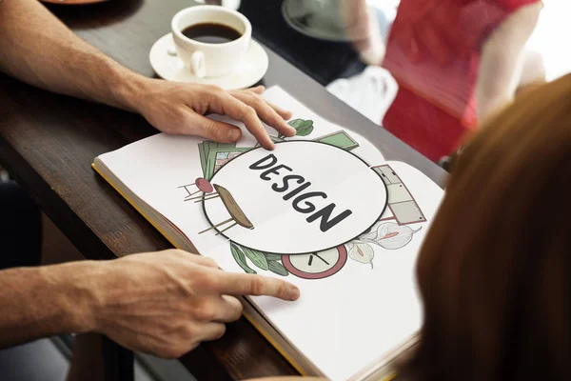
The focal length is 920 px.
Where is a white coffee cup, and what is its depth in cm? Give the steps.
Pixel: (206, 51)
Endpoints: (171, 29), (246, 51)
Apparent size = sqrt((246 - 171)^2 + (51 - 29)^2) = 78 px
Real size: about 9.5 cm
Depth = focal length * real size / apparent size = 920 * 9.5 / 78 = 112.1 cm
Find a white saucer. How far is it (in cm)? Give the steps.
Pixel: (226, 82)
Endpoints: (148, 58), (266, 70)
Apparent size = sqrt((266 - 148)^2 + (70 - 58)^2) = 119 px
Real size: about 14.7 cm
Depth = focal length * real size / apparent size = 920 * 14.7 / 119 = 113.6 cm
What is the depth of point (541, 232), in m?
0.638
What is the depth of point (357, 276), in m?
0.901
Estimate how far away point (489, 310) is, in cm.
66.0
